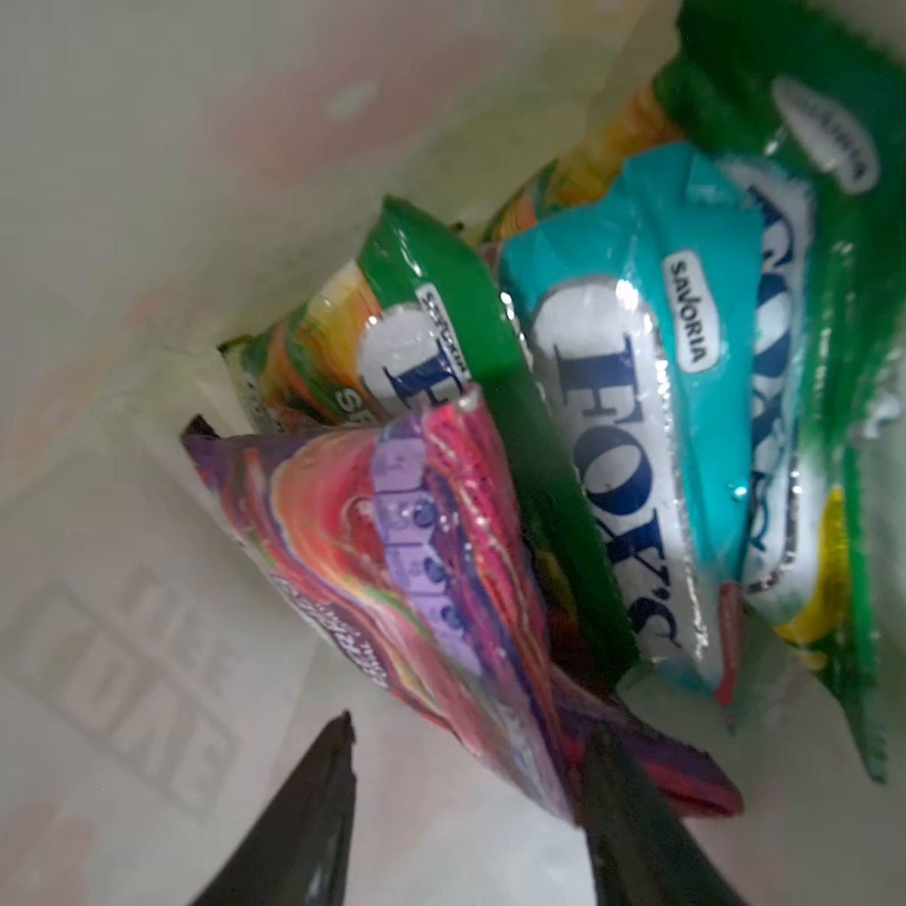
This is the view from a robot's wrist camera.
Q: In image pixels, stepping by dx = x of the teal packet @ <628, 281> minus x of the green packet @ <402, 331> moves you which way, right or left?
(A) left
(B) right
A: B
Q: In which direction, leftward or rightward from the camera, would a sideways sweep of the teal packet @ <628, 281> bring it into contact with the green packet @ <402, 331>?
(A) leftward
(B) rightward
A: A
